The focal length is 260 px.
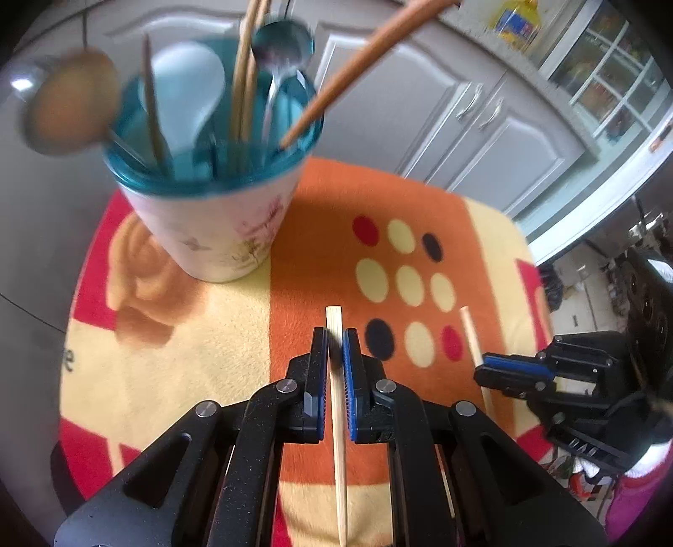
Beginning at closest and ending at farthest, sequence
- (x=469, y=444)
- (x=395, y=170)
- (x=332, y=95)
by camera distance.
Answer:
(x=469, y=444)
(x=332, y=95)
(x=395, y=170)

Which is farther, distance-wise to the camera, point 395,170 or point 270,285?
point 395,170

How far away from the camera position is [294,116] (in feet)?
0.441

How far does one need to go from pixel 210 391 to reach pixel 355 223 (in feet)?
0.650

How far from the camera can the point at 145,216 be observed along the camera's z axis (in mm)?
104

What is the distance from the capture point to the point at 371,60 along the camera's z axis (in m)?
0.073

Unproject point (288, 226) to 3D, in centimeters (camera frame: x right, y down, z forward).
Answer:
(-4.0, -4.4, 23.0)

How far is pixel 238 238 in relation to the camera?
0.132 meters

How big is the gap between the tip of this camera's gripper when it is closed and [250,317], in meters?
0.082

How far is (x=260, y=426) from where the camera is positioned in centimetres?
6.3

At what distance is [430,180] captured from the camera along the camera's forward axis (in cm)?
65.9

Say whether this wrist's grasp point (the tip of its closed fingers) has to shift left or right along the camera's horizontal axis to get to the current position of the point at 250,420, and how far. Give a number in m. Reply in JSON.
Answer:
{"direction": "left", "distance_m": 0.024}

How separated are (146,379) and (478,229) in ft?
1.344

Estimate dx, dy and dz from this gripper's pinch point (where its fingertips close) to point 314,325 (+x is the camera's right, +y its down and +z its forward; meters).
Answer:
(-0.014, 0.004, 0.067)

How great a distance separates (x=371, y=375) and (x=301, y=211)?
18.5cm

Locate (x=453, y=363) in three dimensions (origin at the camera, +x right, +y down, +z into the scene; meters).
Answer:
(0.115, 0.083, 0.217)

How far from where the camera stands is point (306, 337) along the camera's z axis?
0.192m

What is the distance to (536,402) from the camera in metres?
0.113

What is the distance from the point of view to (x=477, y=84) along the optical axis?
37.4cm

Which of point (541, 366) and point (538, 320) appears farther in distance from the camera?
point (538, 320)

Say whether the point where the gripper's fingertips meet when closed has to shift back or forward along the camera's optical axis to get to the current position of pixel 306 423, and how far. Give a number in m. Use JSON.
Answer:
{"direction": "back", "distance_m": 0.063}

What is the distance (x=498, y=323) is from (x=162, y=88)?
14.71 inches

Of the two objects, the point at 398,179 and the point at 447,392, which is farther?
the point at 398,179

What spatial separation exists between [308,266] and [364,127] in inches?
17.57

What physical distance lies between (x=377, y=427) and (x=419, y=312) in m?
0.177

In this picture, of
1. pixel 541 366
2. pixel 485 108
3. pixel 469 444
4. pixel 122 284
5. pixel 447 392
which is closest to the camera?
pixel 469 444

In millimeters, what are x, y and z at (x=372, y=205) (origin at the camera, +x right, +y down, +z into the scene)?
(44, -76, 273)
